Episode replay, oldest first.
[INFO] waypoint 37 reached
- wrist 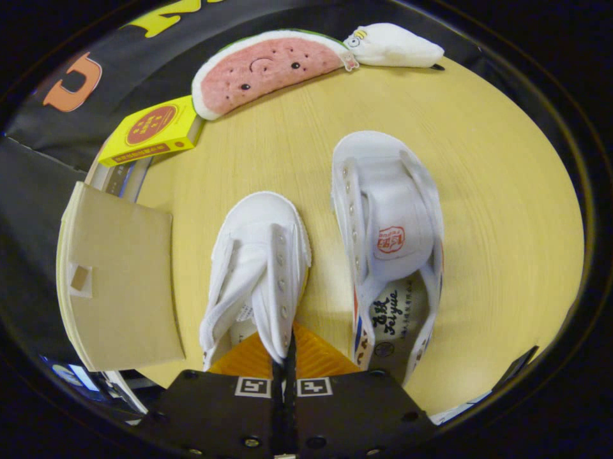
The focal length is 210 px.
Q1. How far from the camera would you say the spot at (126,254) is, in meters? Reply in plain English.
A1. In camera coordinates, the spot at (126,254) has a depth of 0.175 m.

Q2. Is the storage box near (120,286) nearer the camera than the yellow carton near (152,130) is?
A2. Yes.

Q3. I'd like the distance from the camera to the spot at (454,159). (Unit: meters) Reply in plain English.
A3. The spot at (454,159) lies at roughly 0.178 m from the camera.

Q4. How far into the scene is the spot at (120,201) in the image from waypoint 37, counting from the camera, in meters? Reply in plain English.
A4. The z-distance from the camera to the spot at (120,201) in the image from waypoint 37 is 0.178 m.

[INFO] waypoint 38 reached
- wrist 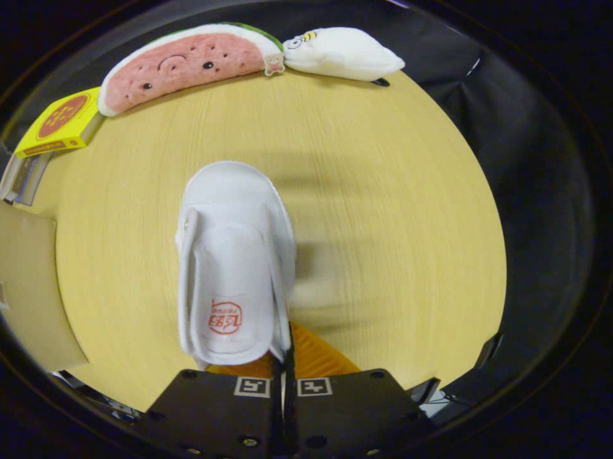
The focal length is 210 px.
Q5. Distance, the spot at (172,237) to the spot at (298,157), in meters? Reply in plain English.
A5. The estimated distance from the spot at (298,157) to the spot at (172,237) is 0.159 m.

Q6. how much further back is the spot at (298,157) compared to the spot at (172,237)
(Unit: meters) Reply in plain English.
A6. Taking the spot at (172,237) as the reference, the spot at (298,157) is farther away by 0.049 m.

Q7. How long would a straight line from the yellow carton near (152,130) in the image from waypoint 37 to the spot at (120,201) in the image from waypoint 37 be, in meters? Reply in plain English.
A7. Taking depth into account, the yellow carton near (152,130) in the image from waypoint 37 and the spot at (120,201) in the image from waypoint 37 are 0.232 m apart.

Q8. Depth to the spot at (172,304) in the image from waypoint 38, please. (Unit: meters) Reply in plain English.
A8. The spot at (172,304) in the image from waypoint 38 lies at roughly 0.146 m from the camera.

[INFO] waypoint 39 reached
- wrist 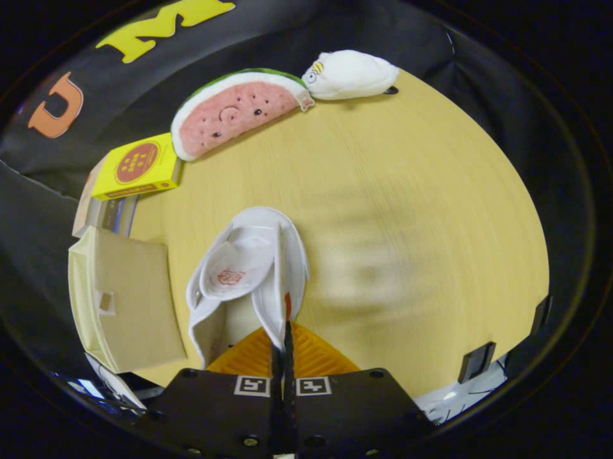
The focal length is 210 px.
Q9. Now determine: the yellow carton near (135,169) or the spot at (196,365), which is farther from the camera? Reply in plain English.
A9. Given the yellow carton near (135,169) and the spot at (196,365), the farther one from the lens is the yellow carton near (135,169).

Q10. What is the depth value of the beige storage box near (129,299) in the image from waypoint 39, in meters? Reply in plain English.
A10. The distance from the camera to the beige storage box near (129,299) in the image from waypoint 39 is 0.202 m.

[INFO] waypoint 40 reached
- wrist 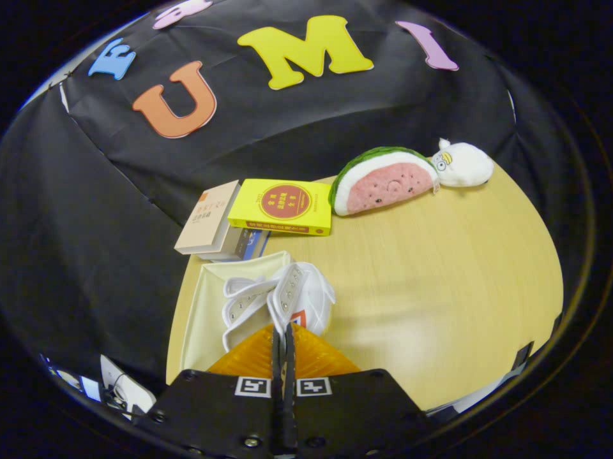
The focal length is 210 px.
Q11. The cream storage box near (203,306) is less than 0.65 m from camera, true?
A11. Yes.

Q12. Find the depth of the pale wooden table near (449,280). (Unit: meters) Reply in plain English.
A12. The distance between the camera and the pale wooden table near (449,280) comes out to 0.342 m.

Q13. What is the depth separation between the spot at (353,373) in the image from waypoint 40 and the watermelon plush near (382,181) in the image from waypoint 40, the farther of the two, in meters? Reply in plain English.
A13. The camera's distance to the watermelon plush near (382,181) in the image from waypoint 40 is greater than its distance to the spot at (353,373) in the image from waypoint 40 by 0.390 m.

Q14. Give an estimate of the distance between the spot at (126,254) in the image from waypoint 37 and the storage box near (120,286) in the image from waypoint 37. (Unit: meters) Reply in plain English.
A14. The vector from the spot at (126,254) in the image from waypoint 37 to the storage box near (120,286) in the image from waypoint 37 has a length of 0.047 m.

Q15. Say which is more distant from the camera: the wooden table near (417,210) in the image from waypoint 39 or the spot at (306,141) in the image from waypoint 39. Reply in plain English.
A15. Depth comparison of the wooden table near (417,210) in the image from waypoint 39 and the spot at (306,141) in the image from waypoint 39: the farther is the spot at (306,141) in the image from waypoint 39.

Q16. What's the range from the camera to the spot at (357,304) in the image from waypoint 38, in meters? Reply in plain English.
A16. The camera sees the spot at (357,304) in the image from waypoint 38 at a depth of 0.179 m.

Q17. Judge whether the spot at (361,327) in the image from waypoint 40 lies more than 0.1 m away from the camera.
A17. Yes.

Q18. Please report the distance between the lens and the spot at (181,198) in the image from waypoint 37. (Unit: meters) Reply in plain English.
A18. The spot at (181,198) in the image from waypoint 37 sits 0.272 m from the camera.

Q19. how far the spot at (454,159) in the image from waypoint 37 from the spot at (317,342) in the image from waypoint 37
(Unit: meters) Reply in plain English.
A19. A straight line from the spot at (454,159) in the image from waypoint 37 to the spot at (317,342) in the image from waypoint 37 would be 0.249 m long.

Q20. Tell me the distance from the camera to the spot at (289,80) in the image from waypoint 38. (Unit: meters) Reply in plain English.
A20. Along the camera's viewing axis, the spot at (289,80) in the image from waypoint 38 is 0.251 m out.

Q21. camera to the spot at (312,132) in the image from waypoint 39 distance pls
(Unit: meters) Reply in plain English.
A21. The spot at (312,132) in the image from waypoint 39 has a depth from the camera of 0.350 m.

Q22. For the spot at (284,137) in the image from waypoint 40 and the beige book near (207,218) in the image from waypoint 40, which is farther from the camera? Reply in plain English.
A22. Checking the spot at (284,137) in the image from waypoint 40 against the beige book near (207,218) in the image from waypoint 40, the farther from the camera turns out to be the spot at (284,137) in the image from waypoint 40.

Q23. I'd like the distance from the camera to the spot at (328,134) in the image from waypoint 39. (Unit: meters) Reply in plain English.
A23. From the look of it, the spot at (328,134) in the image from waypoint 39 is 0.341 m from the camera.

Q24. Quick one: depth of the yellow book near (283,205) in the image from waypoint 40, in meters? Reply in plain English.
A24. In camera coordinates, the yellow book near (283,205) in the image from waypoint 40 has a depth of 0.537 m.

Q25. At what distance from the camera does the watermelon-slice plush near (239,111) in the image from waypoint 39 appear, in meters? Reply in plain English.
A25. The estimated depth of the watermelon-slice plush near (239,111) in the image from waypoint 39 from the camera is 0.302 m.

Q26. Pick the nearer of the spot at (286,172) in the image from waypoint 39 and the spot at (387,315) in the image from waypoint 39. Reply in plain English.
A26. Comparing the spot at (286,172) in the image from waypoint 39 and the spot at (387,315) in the image from waypoint 39, the smaller distance from the camera belongs to the spot at (387,315) in the image from waypoint 39.

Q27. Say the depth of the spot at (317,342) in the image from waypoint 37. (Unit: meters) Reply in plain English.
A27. The scene depth at the spot at (317,342) in the image from waypoint 37 is 0.109 m.

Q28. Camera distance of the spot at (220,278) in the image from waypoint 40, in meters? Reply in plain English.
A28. The spot at (220,278) in the image from waypoint 40 sits 0.388 m from the camera.

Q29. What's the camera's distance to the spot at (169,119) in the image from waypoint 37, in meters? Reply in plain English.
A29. The spot at (169,119) in the image from waypoint 37 appears at a camera distance of 0.289 m.

